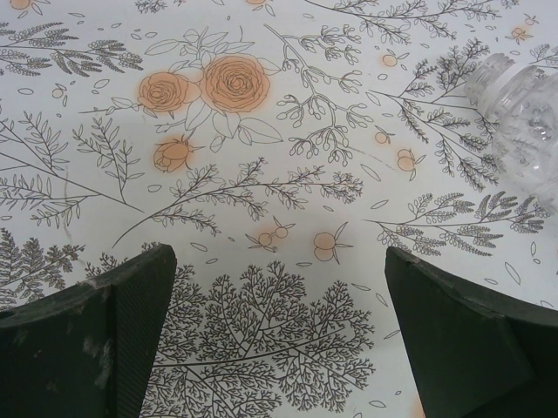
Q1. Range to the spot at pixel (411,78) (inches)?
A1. That's 8.2in.

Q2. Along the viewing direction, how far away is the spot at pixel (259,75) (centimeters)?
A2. Maybe 20.1cm.

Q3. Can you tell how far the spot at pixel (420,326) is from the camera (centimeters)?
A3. 10.6cm, roughly.

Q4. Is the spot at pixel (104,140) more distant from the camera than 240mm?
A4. No

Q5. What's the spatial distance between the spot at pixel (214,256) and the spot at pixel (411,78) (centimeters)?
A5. Estimated: 15.9cm.

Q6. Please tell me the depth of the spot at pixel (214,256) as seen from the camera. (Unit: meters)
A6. Close to 0.170m.

